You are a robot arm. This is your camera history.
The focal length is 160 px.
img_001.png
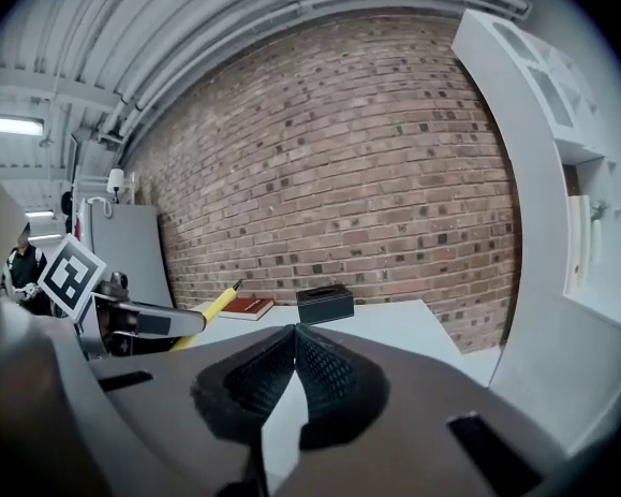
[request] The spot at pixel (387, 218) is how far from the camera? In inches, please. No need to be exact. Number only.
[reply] 24
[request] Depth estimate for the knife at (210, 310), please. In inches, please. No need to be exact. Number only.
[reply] 7
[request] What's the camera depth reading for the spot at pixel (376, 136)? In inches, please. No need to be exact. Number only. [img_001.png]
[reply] 22
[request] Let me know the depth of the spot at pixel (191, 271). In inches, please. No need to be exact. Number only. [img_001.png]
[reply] 36
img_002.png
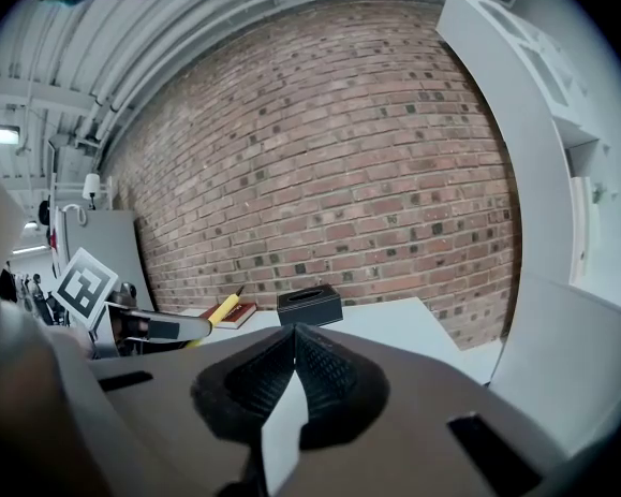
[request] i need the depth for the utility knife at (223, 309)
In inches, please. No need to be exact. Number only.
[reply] 8
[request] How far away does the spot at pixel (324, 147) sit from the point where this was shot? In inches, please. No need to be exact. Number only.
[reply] 21
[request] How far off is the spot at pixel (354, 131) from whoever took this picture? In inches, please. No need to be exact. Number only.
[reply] 20
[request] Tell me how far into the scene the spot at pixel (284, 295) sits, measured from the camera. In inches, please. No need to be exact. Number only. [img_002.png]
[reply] 22
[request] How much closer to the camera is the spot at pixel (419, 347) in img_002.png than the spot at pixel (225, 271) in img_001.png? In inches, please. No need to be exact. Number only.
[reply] 21
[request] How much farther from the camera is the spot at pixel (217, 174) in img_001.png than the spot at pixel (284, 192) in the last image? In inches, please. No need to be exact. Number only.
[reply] 7
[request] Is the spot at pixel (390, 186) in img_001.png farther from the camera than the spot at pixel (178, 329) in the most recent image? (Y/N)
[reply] Y
